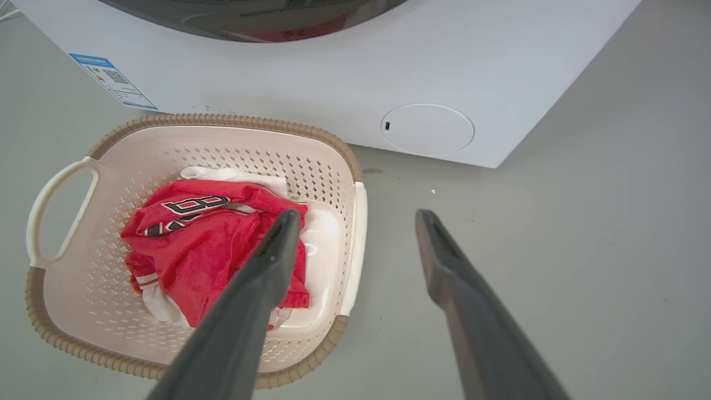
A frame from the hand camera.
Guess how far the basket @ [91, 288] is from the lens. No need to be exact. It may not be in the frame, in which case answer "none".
0.31 m

